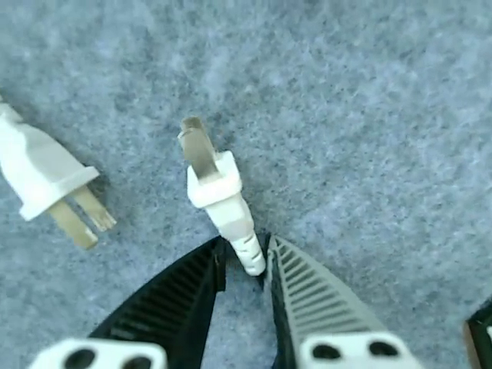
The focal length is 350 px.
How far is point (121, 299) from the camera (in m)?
0.142
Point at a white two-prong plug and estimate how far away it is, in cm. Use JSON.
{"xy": [43, 173], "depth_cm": 10.5}
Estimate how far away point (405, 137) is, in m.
0.113
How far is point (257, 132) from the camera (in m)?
0.113
